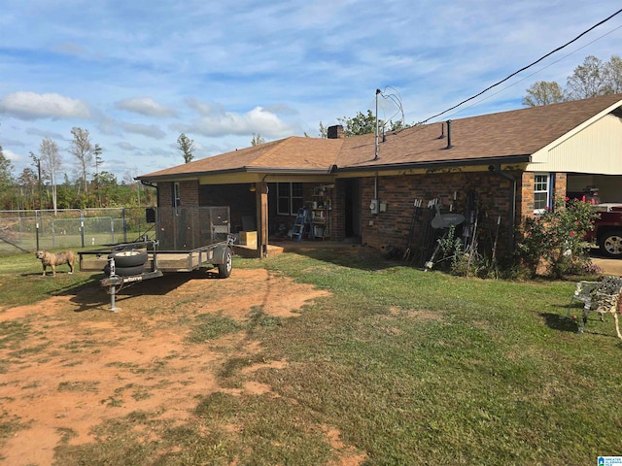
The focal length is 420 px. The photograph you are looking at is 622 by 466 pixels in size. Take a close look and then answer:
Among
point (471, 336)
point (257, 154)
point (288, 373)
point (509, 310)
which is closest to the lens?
point (288, 373)

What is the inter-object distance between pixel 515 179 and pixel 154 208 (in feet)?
27.8

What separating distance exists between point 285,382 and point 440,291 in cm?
480

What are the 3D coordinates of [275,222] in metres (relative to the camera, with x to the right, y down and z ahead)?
(-1.55, -0.44, 18.36)

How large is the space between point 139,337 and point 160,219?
13.4ft

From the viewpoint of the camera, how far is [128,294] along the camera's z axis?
8.71 metres

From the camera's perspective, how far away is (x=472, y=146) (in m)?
11.2

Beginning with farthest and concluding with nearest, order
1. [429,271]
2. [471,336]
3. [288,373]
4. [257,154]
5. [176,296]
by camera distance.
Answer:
[257,154] → [429,271] → [176,296] → [471,336] → [288,373]

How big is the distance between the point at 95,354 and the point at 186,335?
1.21m

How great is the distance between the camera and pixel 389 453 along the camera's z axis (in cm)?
327

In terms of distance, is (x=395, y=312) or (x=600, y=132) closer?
(x=395, y=312)

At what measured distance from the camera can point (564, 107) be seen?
40.3 feet

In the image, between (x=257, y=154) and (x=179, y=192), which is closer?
(x=257, y=154)

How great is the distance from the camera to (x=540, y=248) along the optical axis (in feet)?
31.4

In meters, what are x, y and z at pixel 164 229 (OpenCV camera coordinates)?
(-3.36, -0.08, 9.68)

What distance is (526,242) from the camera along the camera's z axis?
9.66 m

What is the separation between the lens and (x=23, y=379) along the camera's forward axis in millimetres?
4719

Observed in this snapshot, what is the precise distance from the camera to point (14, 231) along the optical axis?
17922 mm

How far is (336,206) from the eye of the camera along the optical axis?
49.6 ft

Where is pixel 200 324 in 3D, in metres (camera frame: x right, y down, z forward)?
(-1.75, 1.46, 6.68)

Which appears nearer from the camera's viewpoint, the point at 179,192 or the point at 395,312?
the point at 395,312

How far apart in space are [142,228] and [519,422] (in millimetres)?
21876

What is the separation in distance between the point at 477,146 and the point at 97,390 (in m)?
10.2
